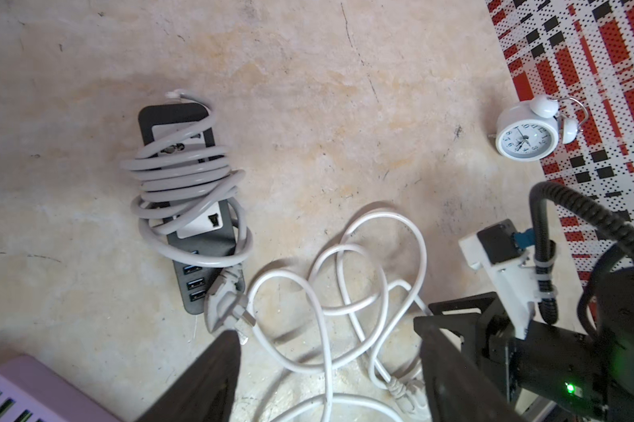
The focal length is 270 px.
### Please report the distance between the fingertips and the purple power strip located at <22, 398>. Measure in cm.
22.7 centimeters

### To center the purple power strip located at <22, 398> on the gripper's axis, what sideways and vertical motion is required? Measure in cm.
left: 20.0 centimeters, then down: 10.2 centimeters

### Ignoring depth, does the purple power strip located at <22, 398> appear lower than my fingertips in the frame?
yes

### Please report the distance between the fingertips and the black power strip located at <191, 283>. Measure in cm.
16.9 centimeters

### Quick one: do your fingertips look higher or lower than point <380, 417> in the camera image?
higher

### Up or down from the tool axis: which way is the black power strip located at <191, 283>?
down

